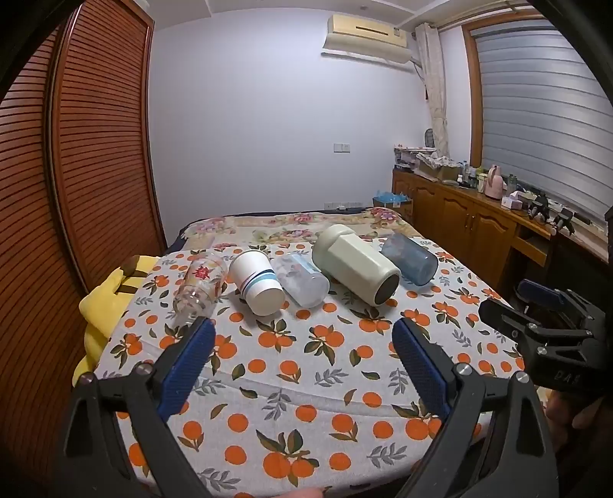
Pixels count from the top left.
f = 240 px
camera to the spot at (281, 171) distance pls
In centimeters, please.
Looks like 214.9 centimeters.

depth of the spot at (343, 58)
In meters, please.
Looks like 1.693 meters.

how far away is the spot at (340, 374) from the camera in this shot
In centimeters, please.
It's about 23.7 centimeters away.

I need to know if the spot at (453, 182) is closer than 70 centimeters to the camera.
no

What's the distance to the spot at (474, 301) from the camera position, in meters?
Approximately 0.338 meters.

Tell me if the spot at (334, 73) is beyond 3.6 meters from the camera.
no

